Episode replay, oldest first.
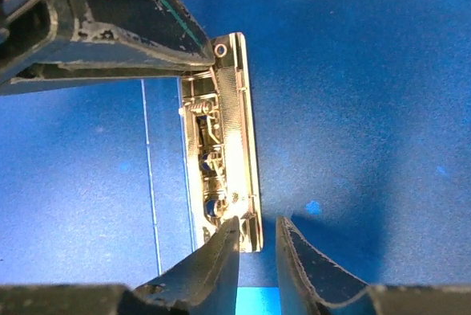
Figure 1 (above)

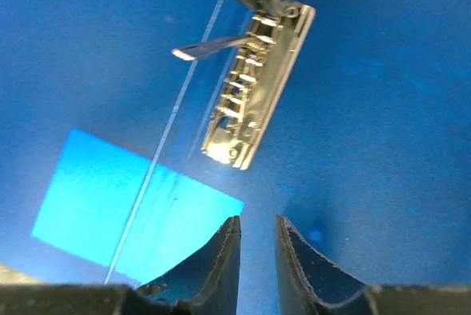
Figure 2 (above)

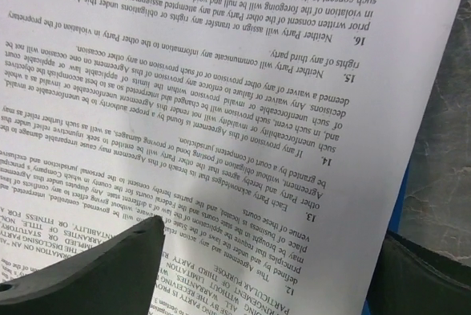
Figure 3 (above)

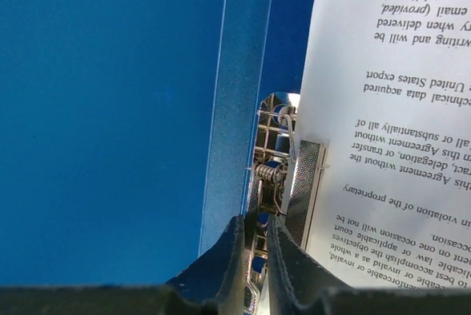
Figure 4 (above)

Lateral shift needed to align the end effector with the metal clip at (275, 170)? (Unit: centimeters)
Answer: 0.8 centimeters to the right
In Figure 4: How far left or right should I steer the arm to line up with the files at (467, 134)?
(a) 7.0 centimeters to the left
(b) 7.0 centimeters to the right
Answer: (b) 7.0 centimeters to the right
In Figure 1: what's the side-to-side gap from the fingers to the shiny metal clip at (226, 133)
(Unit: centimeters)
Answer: 1.5 centimeters to the left
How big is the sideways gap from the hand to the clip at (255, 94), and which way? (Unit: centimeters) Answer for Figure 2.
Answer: 0.2 centimeters to the left
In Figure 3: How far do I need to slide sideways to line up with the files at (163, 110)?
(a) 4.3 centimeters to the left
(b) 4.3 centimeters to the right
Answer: (a) 4.3 centimeters to the left
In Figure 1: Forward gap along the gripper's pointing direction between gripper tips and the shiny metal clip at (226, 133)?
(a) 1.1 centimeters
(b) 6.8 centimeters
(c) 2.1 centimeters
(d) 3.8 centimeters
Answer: (d) 3.8 centimeters
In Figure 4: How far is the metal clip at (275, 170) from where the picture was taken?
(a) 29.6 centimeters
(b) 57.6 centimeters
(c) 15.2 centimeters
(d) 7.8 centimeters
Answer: (c) 15.2 centimeters
